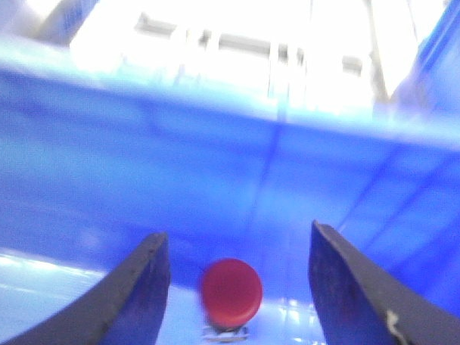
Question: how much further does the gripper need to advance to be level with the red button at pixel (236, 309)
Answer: About 0.096 meters.

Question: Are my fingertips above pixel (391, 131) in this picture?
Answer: No.

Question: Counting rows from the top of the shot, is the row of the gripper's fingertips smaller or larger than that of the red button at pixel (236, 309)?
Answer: Smaller.

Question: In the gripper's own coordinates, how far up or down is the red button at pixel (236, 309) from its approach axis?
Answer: 0.109 meters down.

